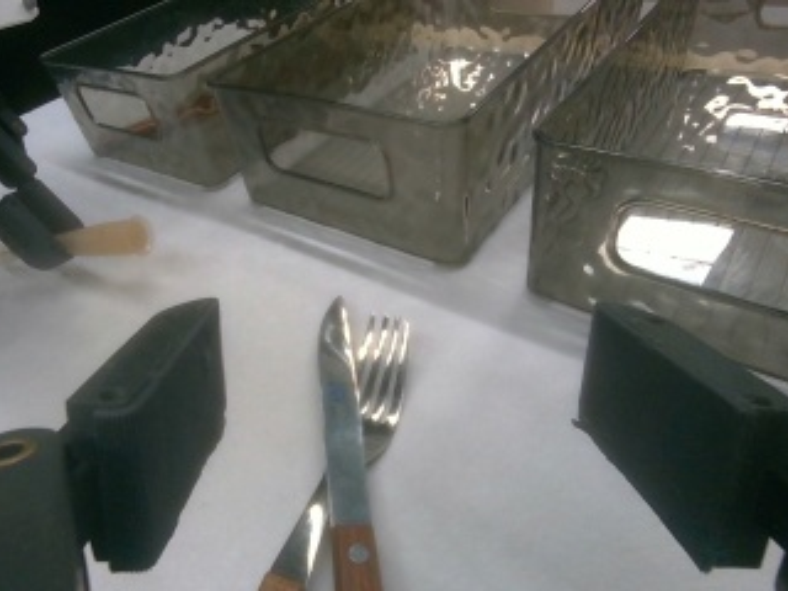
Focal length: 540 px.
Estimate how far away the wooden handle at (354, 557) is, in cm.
16.7
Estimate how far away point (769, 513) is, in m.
0.067
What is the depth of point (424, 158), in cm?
22.7
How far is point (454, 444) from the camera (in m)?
0.195
